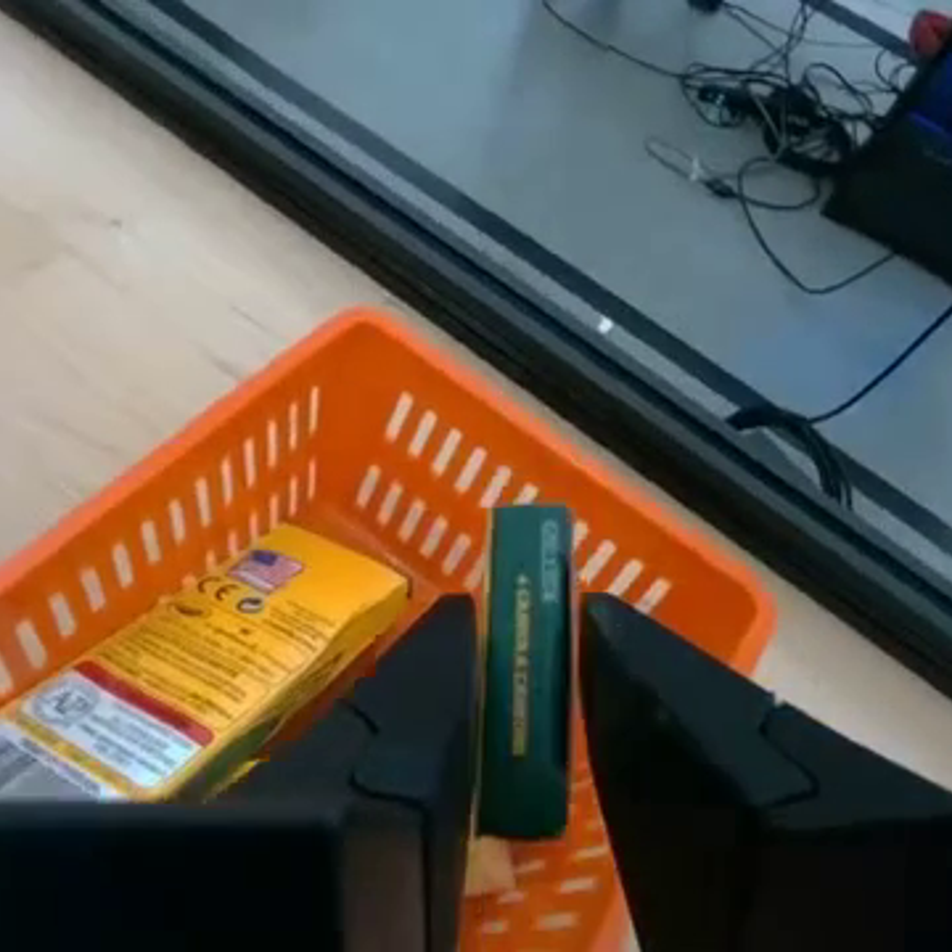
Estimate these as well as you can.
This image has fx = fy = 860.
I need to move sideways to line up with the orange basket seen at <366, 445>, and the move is 0.03 metres left.
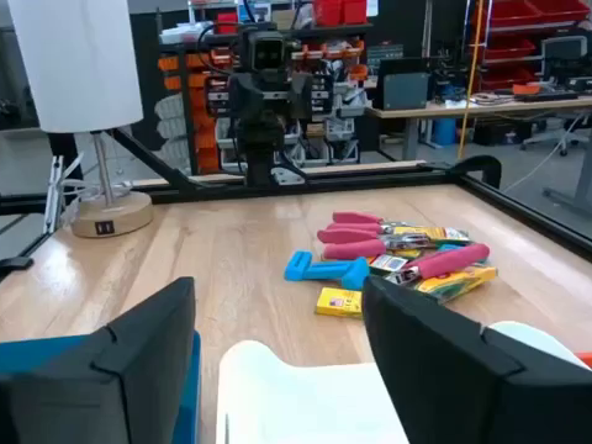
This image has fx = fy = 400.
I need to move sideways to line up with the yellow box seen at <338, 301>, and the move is 0.09 metres right.
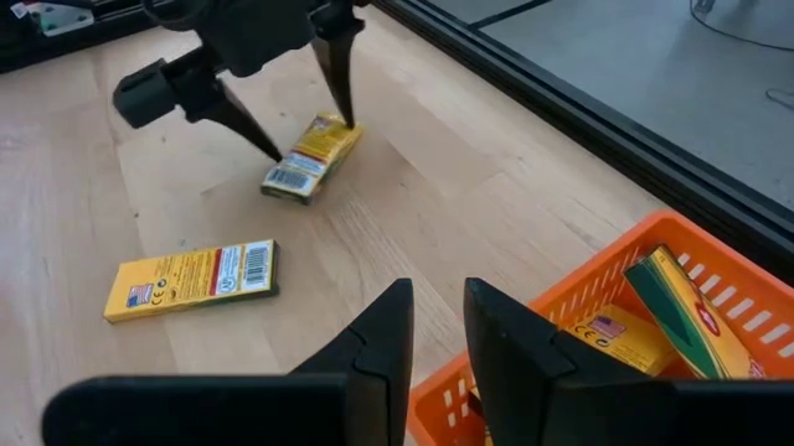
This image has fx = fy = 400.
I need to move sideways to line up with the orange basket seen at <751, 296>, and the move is 0.14 metres right.
